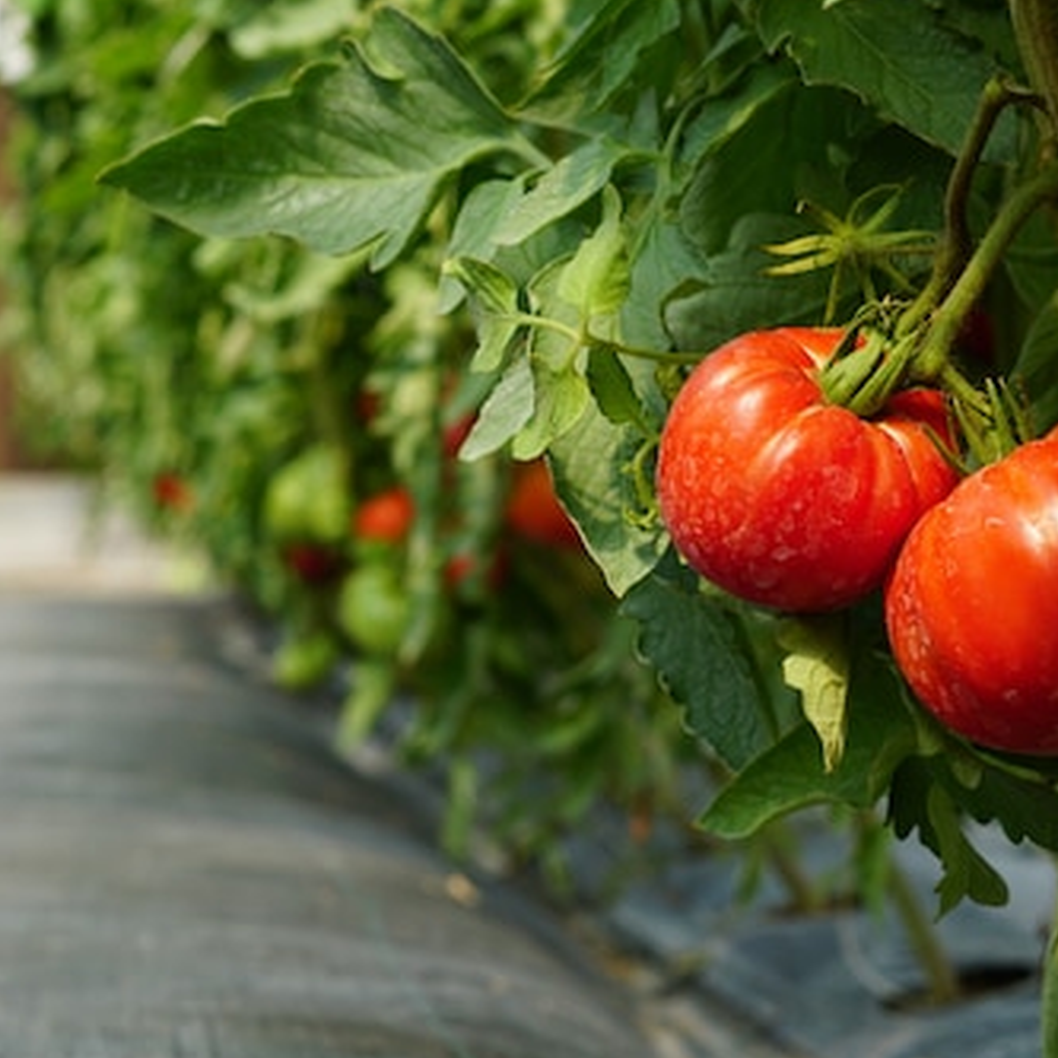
How far away does the green stem near (980, 274) sit from the point where this was shot?
[A] 46.9 cm
[B] 31.6 cm
[C] 69.8 cm
[D] 103.8 cm
[D]

Which is farther out, the tomato cluster near (1027, 516) or the serrated leaf near (332, 150)?
[A] the tomato cluster
[B] the serrated leaf
[B]

How far does the serrated leaf near (332, 150) sit from the tomato cluster near (1027, 516)?
[A] 12.4 cm
[B] 27.3 cm
[B]

Checking: how far is the spot at pixel (834, 783) from the green stem near (980, 274)?
[A] 24.2 cm
[B] 14.3 cm
[B]

Compared with the spot at pixel (751, 176), is the spot at pixel (948, 608) farther from the camera?
[A] No
[B] Yes
[A]

How far is the spot at pixel (834, 783) from where the picture was taken?
[A] 175.0 cm
[B] 280.5 cm
[C] 109.1 cm
[C]

In this picture, how far from the camera is the spot at pixel (942, 532)?
[A] 99.9 cm
[B] 325.6 cm
[C] 180.4 cm
[D] 587.9 cm
[A]

how far away is the spot at pixel (948, 608) from the spot at pixel (751, 176)
[A] 20.3 cm
[B] 12.9 cm
[A]

